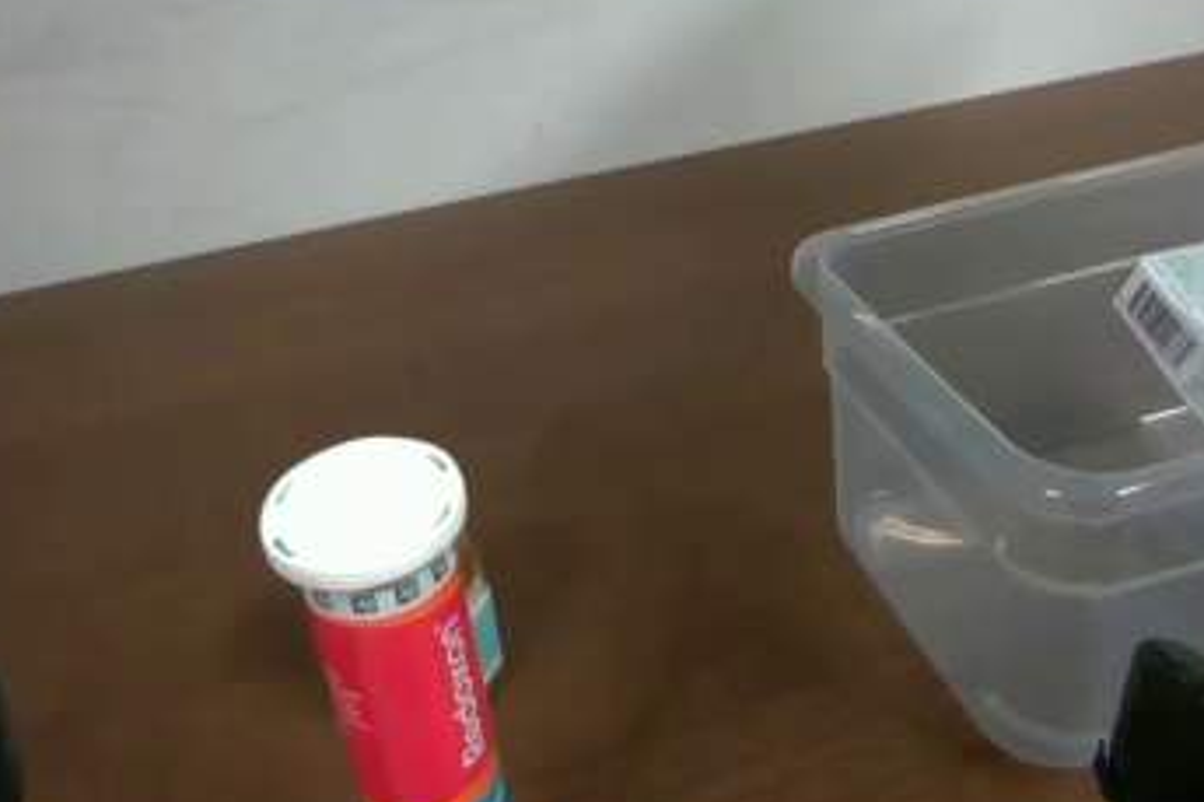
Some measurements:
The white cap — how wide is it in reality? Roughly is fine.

approximately 34 millimetres

